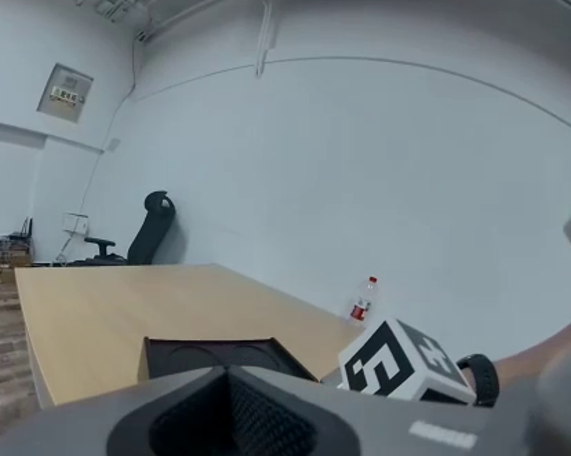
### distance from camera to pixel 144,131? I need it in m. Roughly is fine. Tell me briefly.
Depth: 1.7 metres.

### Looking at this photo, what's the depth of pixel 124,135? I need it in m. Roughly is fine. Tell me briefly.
It's roughly 1.8 metres from the lens.

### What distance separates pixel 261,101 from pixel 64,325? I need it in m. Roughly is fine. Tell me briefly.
Roughly 1.5 metres in a straight line.

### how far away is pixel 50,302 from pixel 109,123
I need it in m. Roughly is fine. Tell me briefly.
~2.7 metres

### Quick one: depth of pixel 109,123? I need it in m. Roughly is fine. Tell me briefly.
Pixel 109,123 sits about 1.9 metres away.

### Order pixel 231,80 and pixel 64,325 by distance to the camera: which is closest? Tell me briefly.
Pixel 64,325 is the nearer one.

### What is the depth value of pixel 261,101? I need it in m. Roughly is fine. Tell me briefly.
Estimated at 1.3 metres.

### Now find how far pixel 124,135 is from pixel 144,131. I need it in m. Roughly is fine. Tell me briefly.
roughly 0.4 metres

